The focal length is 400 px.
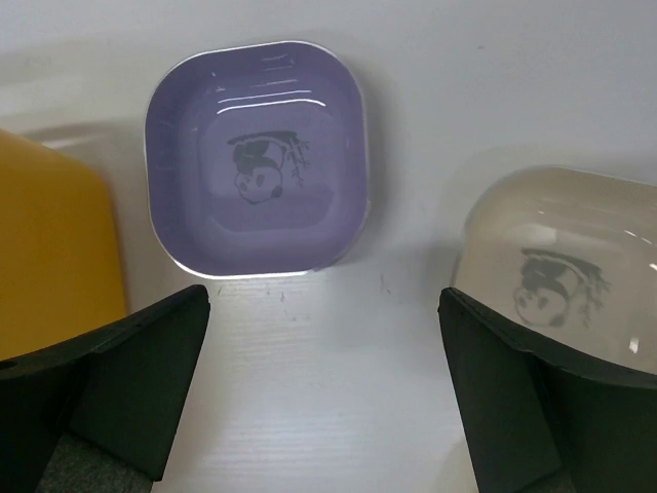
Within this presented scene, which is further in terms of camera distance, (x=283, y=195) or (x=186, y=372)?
(x=283, y=195)

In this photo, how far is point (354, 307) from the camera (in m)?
0.276

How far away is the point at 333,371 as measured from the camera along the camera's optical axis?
278 millimetres

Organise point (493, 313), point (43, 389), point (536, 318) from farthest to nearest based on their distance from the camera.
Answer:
point (536, 318) > point (493, 313) > point (43, 389)

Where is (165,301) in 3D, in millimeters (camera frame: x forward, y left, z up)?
(122, 52, -18)

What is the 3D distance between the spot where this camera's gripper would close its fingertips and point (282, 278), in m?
0.138

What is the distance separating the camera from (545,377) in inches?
2.87

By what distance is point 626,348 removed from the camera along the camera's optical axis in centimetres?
24.9

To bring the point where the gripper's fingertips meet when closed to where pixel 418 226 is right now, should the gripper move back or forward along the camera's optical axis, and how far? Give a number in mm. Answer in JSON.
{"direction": "forward", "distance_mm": 120}

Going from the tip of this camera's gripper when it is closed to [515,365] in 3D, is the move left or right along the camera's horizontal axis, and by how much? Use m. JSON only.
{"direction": "right", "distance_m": 0.044}

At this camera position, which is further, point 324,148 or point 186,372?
point 324,148

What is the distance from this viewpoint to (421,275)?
0.270 meters

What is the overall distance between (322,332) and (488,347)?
0.618 feet

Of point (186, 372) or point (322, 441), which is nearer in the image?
point (186, 372)

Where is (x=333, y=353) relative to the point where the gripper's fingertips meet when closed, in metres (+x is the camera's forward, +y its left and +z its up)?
(0.129, -0.003, -0.057)

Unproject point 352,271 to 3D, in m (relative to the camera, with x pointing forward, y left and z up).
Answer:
(0.276, -0.010, -0.019)

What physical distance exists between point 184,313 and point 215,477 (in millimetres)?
225

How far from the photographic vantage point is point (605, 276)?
252mm

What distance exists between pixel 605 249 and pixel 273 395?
0.240 metres

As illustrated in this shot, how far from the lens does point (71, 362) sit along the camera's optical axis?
77 mm

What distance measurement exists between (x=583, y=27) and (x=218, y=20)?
0.809ft

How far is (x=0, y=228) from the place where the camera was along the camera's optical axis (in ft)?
0.634

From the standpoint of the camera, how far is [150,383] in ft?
0.342

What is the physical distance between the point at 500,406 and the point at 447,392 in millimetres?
188

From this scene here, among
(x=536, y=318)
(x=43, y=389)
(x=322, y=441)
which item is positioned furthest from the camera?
(x=322, y=441)

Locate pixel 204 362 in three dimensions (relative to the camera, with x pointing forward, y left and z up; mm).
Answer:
(291, 96, -86)

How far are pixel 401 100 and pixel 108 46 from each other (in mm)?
224
